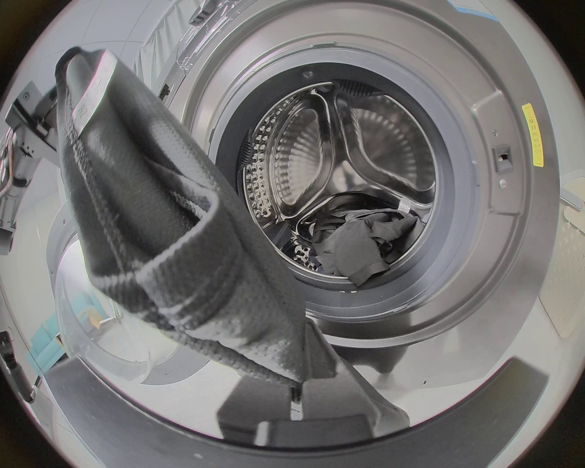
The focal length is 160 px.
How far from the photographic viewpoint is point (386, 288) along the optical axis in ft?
0.648

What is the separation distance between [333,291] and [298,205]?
1.007ft

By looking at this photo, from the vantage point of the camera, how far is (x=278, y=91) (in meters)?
0.146

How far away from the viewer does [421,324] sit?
153 mm

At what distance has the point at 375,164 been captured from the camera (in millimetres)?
345

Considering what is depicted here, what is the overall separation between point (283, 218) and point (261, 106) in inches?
14.99

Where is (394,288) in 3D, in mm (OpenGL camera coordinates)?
(136, -72, -185)

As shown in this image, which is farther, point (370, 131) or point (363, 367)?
point (370, 131)

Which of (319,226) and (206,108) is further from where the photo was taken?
(319,226)

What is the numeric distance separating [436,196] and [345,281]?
18.7 centimetres

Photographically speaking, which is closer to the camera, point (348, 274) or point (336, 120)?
point (348, 274)

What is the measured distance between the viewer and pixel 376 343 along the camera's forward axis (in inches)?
7.72

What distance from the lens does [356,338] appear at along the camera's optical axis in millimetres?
214

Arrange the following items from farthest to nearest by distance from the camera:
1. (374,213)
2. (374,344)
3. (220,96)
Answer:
(374,213) → (374,344) → (220,96)

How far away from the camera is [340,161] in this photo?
36.9cm

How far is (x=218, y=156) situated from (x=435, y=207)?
286 mm

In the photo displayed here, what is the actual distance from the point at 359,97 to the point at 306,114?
145 mm

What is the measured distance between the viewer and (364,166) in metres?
0.353

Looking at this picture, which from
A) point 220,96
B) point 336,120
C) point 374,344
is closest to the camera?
point 220,96

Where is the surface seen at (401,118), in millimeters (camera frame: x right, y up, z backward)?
(268, 287, -289)

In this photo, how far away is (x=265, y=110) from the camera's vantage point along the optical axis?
6.98 inches

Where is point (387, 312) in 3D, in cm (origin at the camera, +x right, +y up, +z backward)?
(12.1, -9.9, -17.1)
